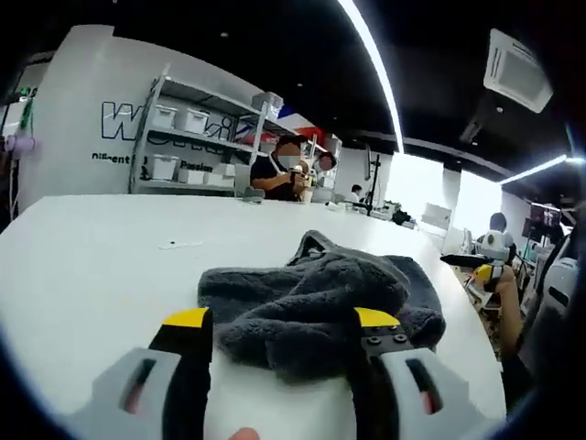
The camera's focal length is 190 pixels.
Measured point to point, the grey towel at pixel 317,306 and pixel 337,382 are 8 centimeters apart.
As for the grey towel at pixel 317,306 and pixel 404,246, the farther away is pixel 404,246.
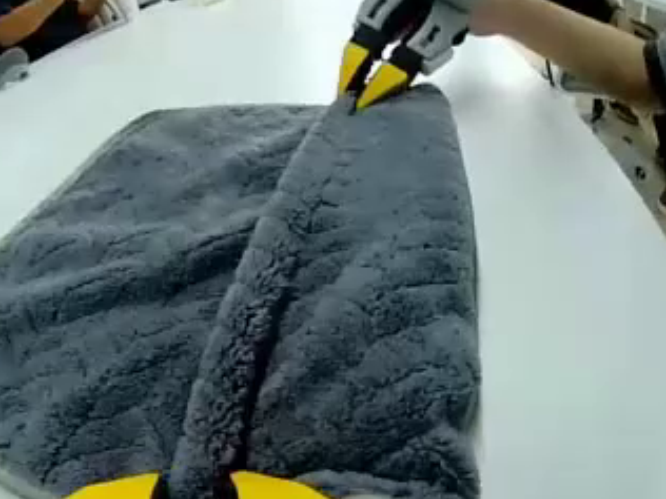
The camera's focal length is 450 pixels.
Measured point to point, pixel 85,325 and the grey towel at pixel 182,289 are 5 centimeters apart.
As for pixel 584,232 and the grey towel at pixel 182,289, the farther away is pixel 584,232.
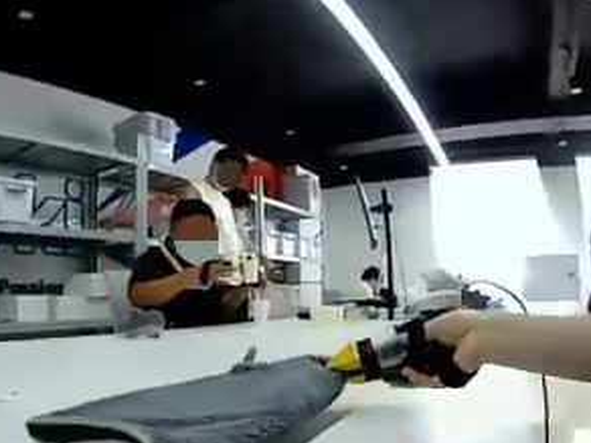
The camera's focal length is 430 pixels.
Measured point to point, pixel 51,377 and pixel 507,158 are 714 centimeters apart.
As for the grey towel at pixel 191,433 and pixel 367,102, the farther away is pixel 367,102.
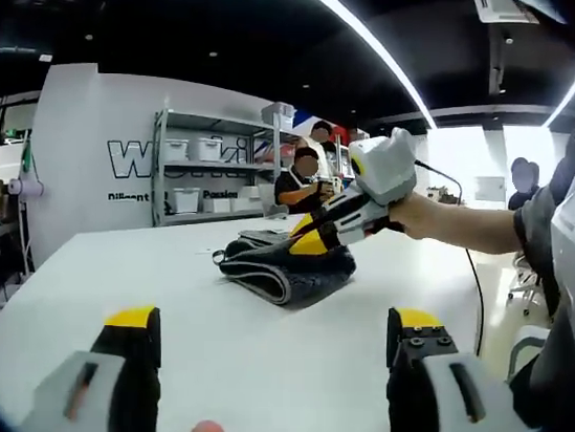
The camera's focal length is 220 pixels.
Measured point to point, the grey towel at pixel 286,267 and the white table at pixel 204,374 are 19 centimeters apart.
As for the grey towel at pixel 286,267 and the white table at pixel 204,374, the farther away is the grey towel.
